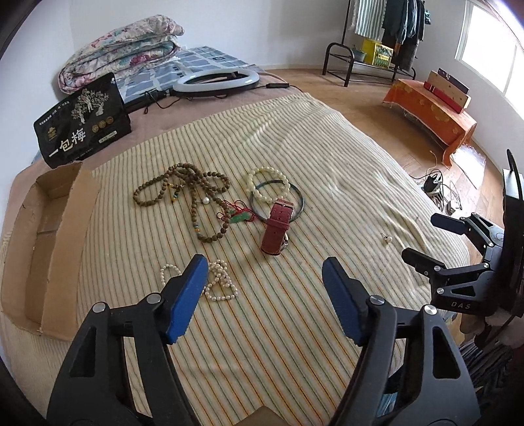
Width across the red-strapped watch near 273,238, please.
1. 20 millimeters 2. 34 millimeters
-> 1. 20 millimeters
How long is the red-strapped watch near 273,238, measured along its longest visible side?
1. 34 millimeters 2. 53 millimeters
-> 2. 53 millimeters
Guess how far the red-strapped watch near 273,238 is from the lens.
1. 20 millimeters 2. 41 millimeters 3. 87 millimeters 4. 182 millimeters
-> 4. 182 millimeters
